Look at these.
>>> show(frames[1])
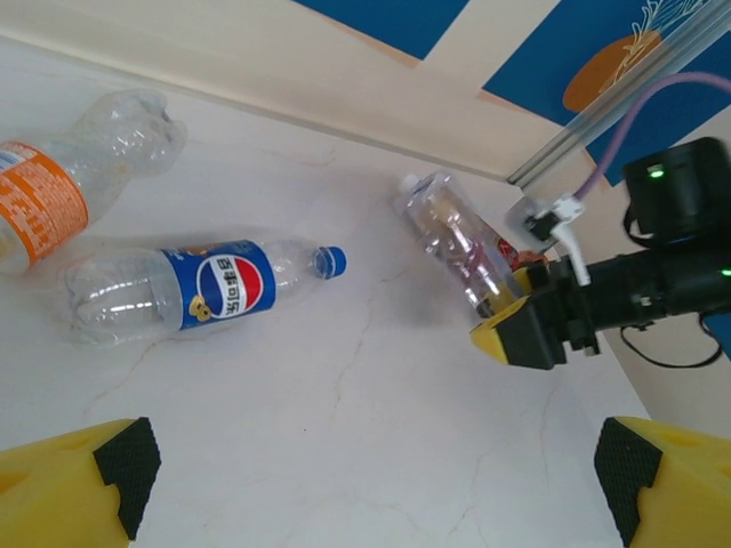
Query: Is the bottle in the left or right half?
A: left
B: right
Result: A
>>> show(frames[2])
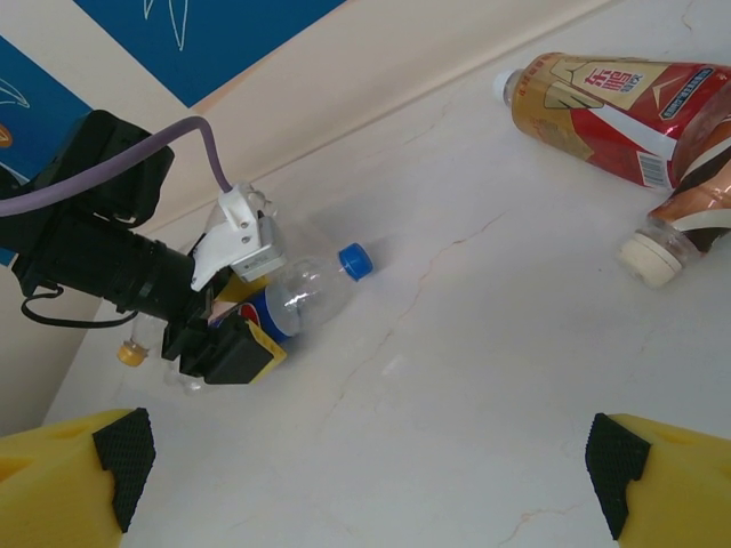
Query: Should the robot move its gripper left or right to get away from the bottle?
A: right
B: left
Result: B
